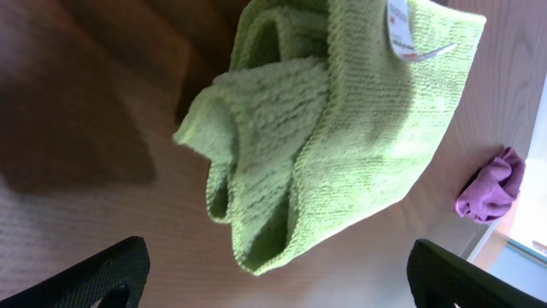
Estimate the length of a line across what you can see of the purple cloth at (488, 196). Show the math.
Real size ≈ 14.0 cm
Edges: (471, 218), (520, 158)
Size in pixels = √((520 − 471)² + (218 − 158)²) = 77 px
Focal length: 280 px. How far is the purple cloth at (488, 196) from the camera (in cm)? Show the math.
Distance from the camera = focal length × real size / size in pixels = 280 × 14.0 / 77 = 50.9 cm
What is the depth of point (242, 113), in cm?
7.1
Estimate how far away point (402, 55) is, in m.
0.109
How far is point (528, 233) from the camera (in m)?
1.528
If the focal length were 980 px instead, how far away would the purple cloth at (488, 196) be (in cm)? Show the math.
Distance from the camera = focal length × real size / size in pixels = 980 × 14.0 / 77 = 178.2 cm
